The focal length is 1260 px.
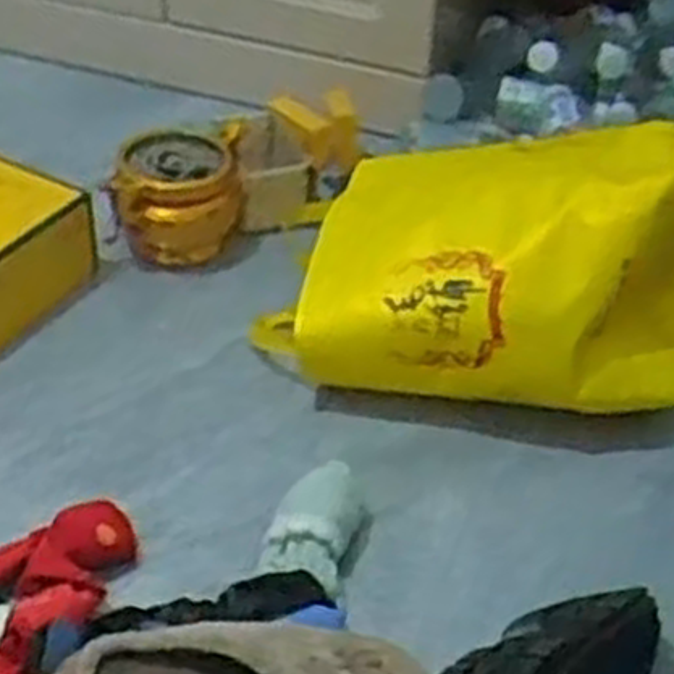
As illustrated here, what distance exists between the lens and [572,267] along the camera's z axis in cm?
110.6

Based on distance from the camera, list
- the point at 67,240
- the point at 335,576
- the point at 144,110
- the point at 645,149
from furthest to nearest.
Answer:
the point at 144,110 > the point at 67,240 > the point at 645,149 > the point at 335,576

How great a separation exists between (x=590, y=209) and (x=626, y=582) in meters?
0.328

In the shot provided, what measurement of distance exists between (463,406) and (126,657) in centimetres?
47.3

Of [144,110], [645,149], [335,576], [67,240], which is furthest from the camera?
[144,110]

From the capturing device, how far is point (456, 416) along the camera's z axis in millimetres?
1223

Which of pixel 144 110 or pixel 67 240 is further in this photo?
pixel 144 110

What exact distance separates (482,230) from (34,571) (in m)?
0.497

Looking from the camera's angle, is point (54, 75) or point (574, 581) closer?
point (574, 581)

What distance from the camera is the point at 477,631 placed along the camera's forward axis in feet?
3.374

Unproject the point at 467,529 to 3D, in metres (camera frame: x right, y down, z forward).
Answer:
(0.118, 0.173, 1.125)

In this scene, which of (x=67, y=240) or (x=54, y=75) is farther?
(x=54, y=75)

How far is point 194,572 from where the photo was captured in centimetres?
104.6

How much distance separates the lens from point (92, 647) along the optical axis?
2.799ft

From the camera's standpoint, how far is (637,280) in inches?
44.97

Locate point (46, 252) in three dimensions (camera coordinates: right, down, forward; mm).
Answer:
(-301, -86, 1322)

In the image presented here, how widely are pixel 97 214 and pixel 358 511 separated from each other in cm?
45.9

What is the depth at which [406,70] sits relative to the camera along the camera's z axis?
155.1cm

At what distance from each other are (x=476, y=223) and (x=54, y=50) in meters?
0.872

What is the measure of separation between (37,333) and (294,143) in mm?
413

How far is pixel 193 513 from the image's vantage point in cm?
110.8

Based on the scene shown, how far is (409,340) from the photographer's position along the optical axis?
1.157 m

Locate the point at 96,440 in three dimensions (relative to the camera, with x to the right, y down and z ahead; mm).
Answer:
(-222, 96, 1168)
